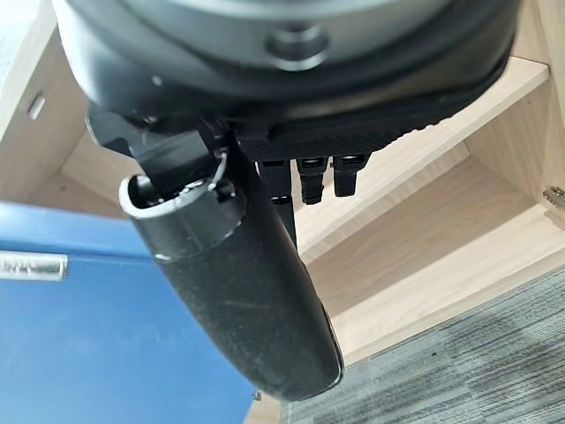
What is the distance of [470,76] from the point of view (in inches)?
2.08

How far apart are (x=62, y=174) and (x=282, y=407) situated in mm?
749

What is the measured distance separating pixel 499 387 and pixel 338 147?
25.13 inches

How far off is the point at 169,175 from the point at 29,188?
0.54 metres

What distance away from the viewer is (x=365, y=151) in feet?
0.26

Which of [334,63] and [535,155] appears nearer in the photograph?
[334,63]

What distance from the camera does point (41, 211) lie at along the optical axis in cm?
17.9

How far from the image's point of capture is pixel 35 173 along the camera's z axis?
42.1cm

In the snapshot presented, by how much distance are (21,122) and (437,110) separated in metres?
0.42

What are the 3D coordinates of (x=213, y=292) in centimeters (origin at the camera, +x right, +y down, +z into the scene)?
(-1.6, 1.7, 6.3)

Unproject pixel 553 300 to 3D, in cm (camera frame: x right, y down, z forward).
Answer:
(49.5, 14.5, 47.8)

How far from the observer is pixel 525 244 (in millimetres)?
487

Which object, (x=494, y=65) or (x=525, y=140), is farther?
(x=525, y=140)

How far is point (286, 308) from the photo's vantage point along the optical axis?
0.07 meters

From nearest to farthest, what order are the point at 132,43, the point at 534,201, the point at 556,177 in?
the point at 132,43
the point at 556,177
the point at 534,201

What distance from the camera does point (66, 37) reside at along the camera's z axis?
0.158 ft

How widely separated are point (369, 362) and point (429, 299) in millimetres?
229

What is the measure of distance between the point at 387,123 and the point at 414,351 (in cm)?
68.7

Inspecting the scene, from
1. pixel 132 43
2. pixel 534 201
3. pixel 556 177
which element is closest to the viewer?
pixel 132 43

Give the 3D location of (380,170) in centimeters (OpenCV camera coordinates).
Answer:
(13.7, -7.0, 36.8)

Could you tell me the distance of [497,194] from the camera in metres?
0.56

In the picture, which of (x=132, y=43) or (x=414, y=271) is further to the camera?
(x=414, y=271)

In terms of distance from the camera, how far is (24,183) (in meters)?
0.41
